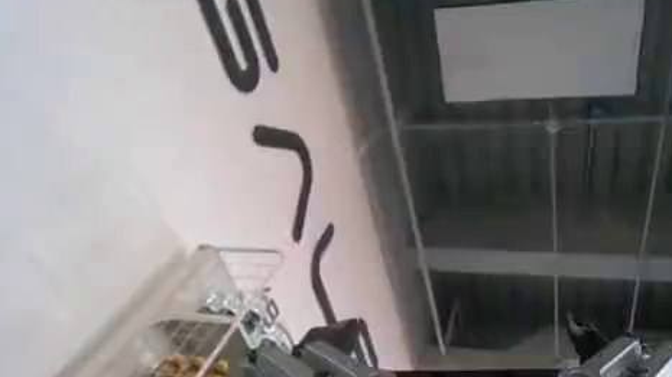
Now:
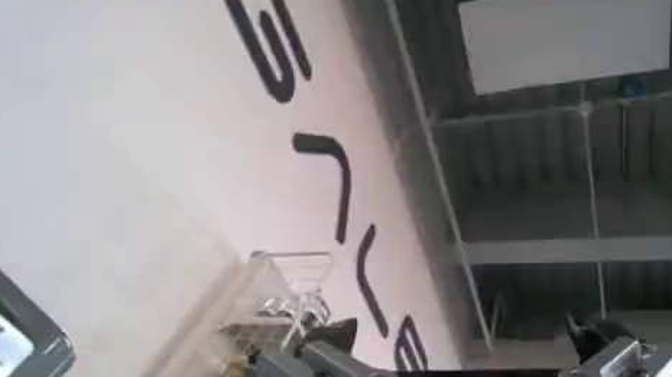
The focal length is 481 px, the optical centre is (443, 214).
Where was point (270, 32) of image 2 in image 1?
[237, 19]
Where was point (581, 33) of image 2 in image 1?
[553, 52]
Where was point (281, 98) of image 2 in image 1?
[243, 88]
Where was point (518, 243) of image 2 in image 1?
[477, 252]
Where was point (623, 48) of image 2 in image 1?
[593, 70]
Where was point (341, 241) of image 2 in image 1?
[297, 239]
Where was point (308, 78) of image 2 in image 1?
[274, 70]
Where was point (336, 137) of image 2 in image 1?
[299, 133]
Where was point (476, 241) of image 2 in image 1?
[436, 247]
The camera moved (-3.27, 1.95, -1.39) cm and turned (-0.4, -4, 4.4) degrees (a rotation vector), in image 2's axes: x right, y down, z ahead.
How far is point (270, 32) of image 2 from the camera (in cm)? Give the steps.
In image 1: (237, 19)
Lens distortion: small
Without the rotation = (237, 19) rotated by (0.4, 4, -4.4) degrees = (261, 35)
Disparity in x = 261 - 270 = -9 px, too small to triangulate
Estimated depth: about 182.7 cm
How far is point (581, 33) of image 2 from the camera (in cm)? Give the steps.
In image 1: (553, 52)
Lens distortion: small
Without the rotation = (553, 52) rotated by (0.4, 4, -4.4) degrees = (576, 36)
Disparity in x = 576 - 581 = -5 px, too small to triangulate
Estimated depth: about 265.0 cm
